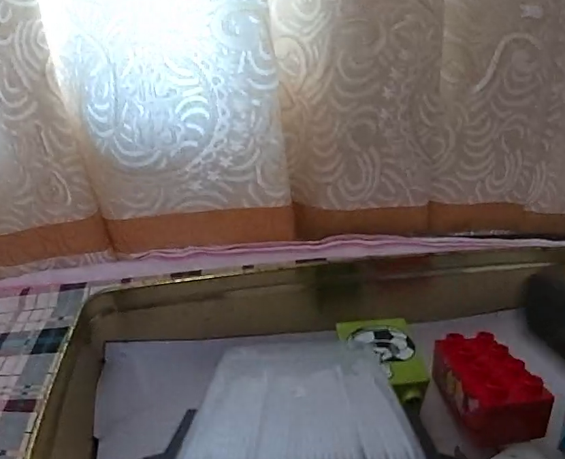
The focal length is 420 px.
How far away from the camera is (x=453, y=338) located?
0.570 feet

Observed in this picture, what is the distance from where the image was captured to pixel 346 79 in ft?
0.864

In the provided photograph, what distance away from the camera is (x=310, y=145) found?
0.287 meters

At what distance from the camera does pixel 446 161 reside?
296 mm

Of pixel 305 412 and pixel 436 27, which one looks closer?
pixel 305 412

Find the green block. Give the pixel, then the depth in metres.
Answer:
(391, 349), 0.159 metres

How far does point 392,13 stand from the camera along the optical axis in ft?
0.782

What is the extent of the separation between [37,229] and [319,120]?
22.6 cm

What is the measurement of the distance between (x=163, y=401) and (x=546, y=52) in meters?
0.337

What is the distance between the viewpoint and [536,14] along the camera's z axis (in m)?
0.230

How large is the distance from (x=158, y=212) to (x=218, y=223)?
1.75 inches

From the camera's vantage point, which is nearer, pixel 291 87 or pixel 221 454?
pixel 221 454

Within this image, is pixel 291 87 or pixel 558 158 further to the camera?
pixel 558 158

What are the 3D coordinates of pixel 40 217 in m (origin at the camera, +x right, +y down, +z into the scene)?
(-0.185, -0.017, 0.283)

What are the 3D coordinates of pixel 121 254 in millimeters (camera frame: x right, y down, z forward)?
(-123, 15, 303)

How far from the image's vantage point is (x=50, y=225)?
28.7cm

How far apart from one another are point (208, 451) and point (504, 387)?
109 mm

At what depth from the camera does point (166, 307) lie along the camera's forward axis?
186 mm

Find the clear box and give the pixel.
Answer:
(299, 440)
